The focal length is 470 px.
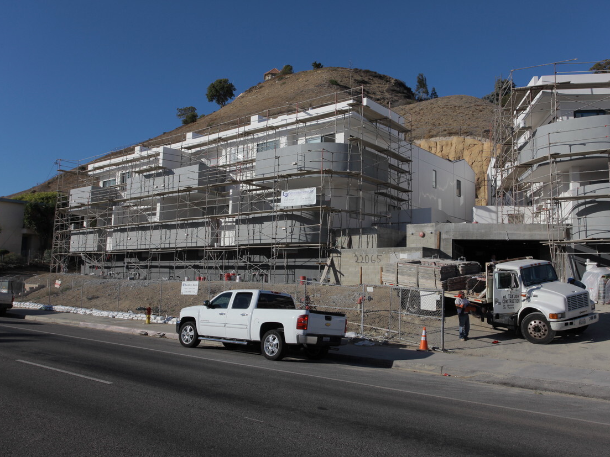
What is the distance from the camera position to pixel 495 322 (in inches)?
585

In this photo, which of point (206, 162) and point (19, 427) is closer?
point (19, 427)

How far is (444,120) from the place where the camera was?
62.5 meters

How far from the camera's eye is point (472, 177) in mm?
44343

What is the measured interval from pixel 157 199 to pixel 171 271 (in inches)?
250

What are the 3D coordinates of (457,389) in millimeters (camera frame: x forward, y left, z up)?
(9340, -3087, -3264)

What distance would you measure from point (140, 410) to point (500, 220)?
89.1ft

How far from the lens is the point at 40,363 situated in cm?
1014

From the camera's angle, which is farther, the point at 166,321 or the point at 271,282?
the point at 271,282

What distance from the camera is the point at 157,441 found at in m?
5.43

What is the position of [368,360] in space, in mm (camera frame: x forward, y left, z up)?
(12563, -1708, -3573)

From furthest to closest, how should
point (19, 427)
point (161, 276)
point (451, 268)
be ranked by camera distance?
point (161, 276) → point (451, 268) → point (19, 427)

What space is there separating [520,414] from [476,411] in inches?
28.3

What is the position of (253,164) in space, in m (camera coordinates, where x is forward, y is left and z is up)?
(33.16, 3.63, 4.54)

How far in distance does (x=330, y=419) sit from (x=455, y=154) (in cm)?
4946

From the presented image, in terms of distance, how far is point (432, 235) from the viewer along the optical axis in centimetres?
2389

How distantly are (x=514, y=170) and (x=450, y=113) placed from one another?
41.1 meters

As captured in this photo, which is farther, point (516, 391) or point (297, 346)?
point (297, 346)

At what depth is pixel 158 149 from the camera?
1543 inches

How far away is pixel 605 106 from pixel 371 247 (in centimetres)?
1449

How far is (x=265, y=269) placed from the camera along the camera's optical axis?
30.3 meters

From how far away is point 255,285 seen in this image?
76.0 ft

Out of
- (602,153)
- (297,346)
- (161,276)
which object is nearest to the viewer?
(297,346)
